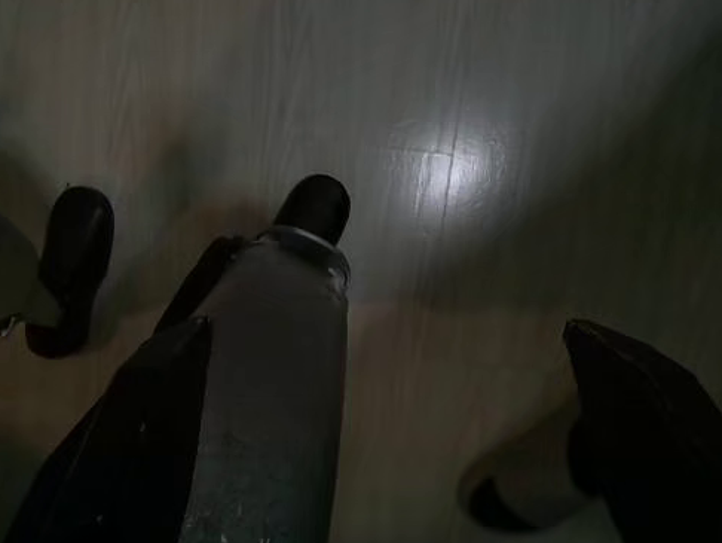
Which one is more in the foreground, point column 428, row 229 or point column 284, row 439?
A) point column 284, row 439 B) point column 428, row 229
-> A
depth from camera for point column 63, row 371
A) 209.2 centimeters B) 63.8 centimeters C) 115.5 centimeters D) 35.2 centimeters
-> B
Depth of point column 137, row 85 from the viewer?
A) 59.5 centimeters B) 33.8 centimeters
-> A
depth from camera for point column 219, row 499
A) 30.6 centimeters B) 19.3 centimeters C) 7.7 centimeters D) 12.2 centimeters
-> D
